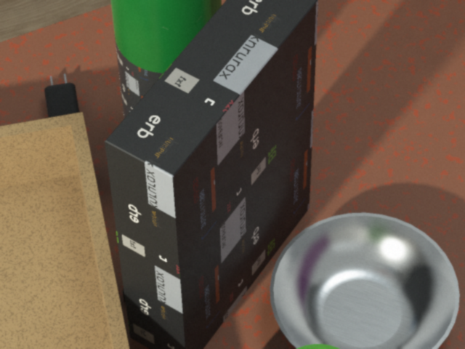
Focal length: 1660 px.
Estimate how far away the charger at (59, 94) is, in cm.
149.4
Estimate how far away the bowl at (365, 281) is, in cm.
134.8
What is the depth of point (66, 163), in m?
1.443
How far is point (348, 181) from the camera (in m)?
1.455
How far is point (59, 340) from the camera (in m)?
1.364
